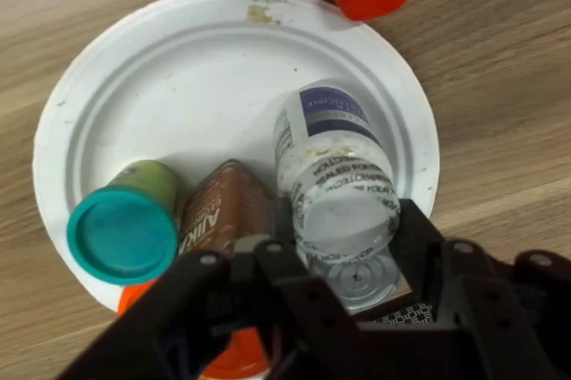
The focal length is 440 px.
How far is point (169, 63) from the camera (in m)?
0.220
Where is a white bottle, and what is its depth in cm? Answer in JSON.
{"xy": [335, 170], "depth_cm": 16.2}
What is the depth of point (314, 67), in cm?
22.8
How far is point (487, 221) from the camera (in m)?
0.286
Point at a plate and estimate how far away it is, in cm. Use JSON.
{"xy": [189, 92], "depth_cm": 23.2}
